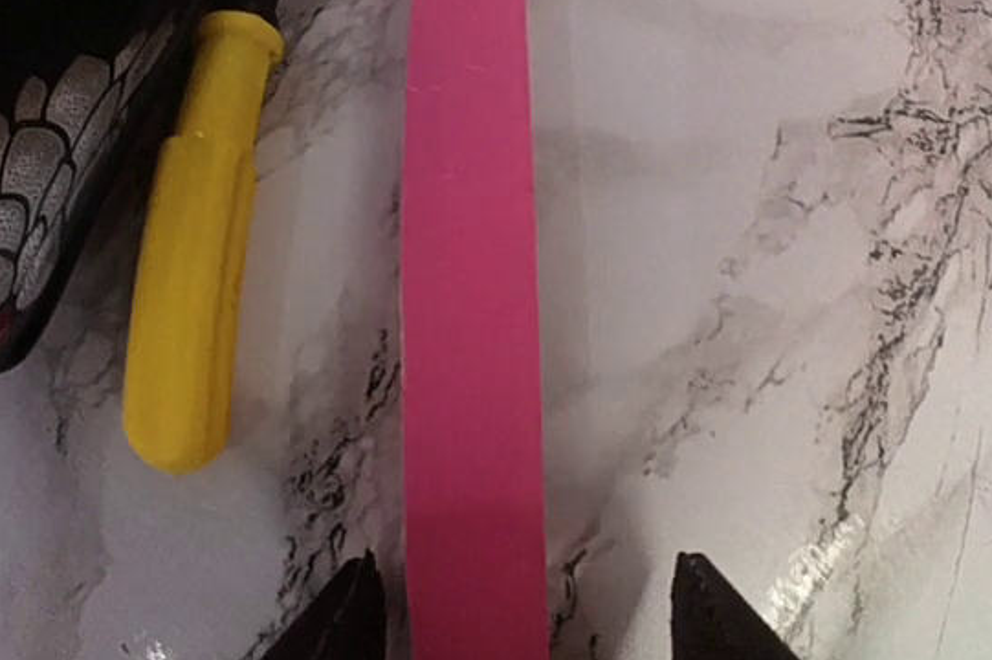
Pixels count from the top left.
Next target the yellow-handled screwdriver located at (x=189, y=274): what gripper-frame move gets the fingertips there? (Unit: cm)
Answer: left: 5.4, up: 4.9, forward: 1.8
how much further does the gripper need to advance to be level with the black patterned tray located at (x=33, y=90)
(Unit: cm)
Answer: 4.2
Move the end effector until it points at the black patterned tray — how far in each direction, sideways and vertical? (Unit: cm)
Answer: left: 10.3, up: 8.0
